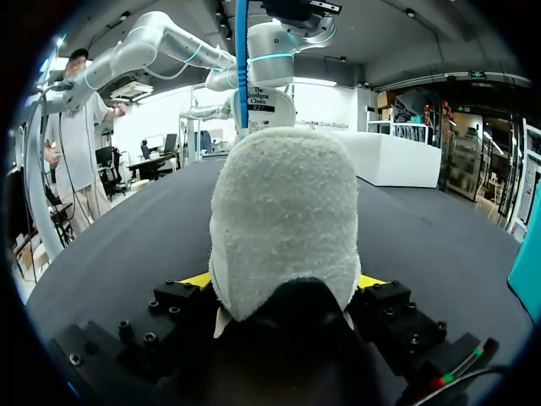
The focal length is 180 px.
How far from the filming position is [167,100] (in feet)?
11.951

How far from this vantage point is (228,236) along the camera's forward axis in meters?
0.068

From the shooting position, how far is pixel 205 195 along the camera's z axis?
0.345 meters

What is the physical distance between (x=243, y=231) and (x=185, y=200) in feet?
1.029

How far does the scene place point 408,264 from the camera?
0.151 meters

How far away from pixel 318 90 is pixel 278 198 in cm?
512.3

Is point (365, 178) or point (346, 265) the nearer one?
point (346, 265)

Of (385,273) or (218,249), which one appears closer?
(218,249)

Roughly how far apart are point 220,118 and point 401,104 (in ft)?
11.319

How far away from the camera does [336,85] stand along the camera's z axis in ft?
13.000

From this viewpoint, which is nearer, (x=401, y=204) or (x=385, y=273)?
(x=385, y=273)

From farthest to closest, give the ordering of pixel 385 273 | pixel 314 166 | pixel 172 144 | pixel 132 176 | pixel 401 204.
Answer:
1. pixel 132 176
2. pixel 172 144
3. pixel 401 204
4. pixel 385 273
5. pixel 314 166

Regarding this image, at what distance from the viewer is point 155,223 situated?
0.747 ft

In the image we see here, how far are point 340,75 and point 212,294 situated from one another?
5.438m

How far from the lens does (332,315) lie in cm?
6.1

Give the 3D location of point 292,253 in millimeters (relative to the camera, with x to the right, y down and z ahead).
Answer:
(4, 17, 65)

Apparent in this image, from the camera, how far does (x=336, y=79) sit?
12.412 ft

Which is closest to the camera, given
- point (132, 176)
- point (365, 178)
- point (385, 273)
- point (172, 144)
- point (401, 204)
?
point (385, 273)

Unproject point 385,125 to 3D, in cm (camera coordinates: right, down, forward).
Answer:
(267.3, -214.5, 370.2)

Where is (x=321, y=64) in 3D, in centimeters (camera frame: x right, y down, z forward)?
(103.9, -386.5, 355.6)

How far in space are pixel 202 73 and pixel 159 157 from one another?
3.792 meters

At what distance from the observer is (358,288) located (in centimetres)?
8.3

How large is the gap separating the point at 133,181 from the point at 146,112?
2.208 m
